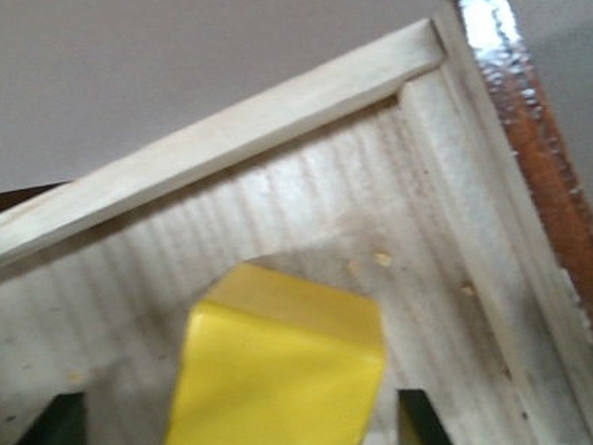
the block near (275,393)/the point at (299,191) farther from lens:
The point at (299,191)
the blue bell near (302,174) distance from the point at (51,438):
Not in this picture
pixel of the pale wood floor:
(290,188)
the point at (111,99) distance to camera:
31.3 cm
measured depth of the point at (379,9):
27.9 cm
